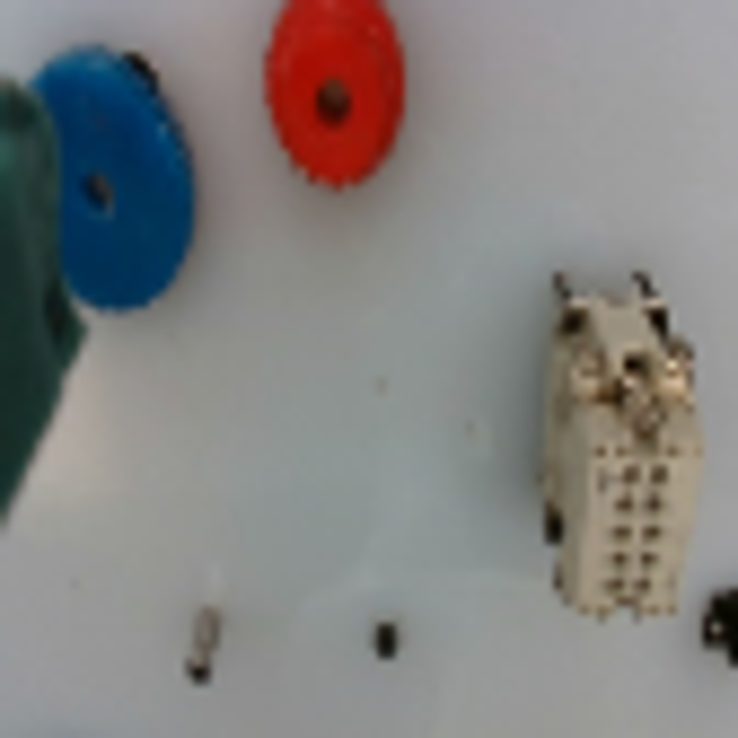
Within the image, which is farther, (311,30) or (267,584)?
(267,584)

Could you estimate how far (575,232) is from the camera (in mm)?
257

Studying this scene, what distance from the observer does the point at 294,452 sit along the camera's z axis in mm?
296

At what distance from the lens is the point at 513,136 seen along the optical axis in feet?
0.806

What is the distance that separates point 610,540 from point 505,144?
15.1 centimetres

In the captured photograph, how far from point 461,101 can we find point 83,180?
0.509 feet

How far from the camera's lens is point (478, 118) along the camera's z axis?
0.244m

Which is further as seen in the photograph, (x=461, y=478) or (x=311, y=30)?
(x=461, y=478)

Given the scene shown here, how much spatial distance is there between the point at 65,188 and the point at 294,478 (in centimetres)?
16.1

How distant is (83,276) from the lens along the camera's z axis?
27.2 cm

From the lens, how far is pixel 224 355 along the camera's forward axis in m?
0.283

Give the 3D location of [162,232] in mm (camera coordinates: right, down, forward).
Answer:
(-87, -56, 263)

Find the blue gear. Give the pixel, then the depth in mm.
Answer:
(118,188), 255 mm

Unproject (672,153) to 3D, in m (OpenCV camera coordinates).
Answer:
(0.119, -0.086, 0.244)

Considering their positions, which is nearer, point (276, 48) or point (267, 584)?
point (276, 48)

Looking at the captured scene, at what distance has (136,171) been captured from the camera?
0.252 meters

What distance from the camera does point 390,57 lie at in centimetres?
22.1

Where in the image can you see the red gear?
(338, 83)

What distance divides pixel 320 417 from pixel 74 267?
12.6cm
